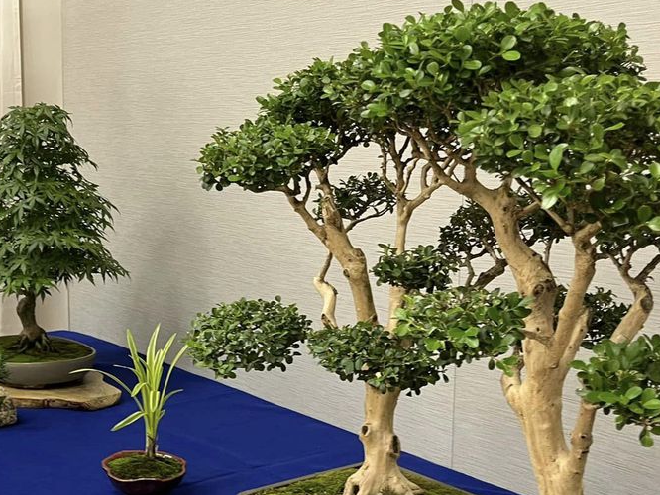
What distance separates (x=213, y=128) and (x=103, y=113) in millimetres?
524

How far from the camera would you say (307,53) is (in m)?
1.81

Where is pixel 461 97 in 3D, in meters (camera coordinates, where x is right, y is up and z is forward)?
(0.12, 0.14, 0.90)

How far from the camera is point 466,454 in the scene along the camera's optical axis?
161 cm

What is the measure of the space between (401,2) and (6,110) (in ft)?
5.35

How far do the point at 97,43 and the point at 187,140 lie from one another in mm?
504

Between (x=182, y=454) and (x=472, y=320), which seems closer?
(x=472, y=320)

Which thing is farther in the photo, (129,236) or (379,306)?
(129,236)

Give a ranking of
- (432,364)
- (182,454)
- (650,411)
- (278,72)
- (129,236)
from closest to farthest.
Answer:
(650,411)
(432,364)
(182,454)
(278,72)
(129,236)

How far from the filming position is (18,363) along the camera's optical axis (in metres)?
1.91

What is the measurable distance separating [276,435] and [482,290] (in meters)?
0.93

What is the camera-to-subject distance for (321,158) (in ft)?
3.49

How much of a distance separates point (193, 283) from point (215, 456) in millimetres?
650

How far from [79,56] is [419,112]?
1.80 metres

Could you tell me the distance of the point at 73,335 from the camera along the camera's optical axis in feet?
8.41

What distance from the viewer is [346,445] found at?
167 centimetres

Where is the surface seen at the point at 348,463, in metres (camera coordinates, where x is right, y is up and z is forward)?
(0.03, -0.37, 1.57)

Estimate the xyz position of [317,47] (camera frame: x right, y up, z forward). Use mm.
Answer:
(-27, 384, 1790)

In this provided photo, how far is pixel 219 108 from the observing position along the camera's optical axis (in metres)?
2.02

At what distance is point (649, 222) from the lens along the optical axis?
2.51 feet

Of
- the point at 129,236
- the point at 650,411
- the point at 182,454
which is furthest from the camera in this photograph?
the point at 129,236

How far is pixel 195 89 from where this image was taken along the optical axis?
2.09m

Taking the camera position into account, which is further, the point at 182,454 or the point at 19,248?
the point at 19,248
